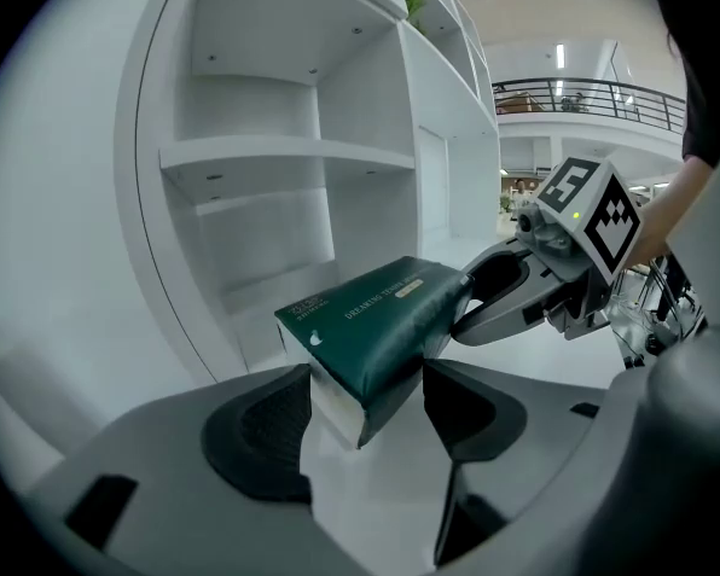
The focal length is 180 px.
Comparing the point at (290, 163) and the point at (445, 438), the smaller distance from the camera belongs to the point at (445, 438).
In this image, the depth of the point at (365, 112) is roughly 21.5 centimetres.
Weighing the point at (498, 162) against the point at (355, 315) for camera distance, the nearer is the point at (355, 315).
The estimated depth of the point at (389, 302) from the camera is 9.6 centimetres.
Judging by eye, the point at (193, 288) is 12.3 centimetres from the camera.
Taking depth into account, the point at (355, 315) and the point at (290, 163) are 16.6 centimetres apart.
The straight-line distance between the point at (365, 112) and the point at (498, 162) is 72.6 centimetres.
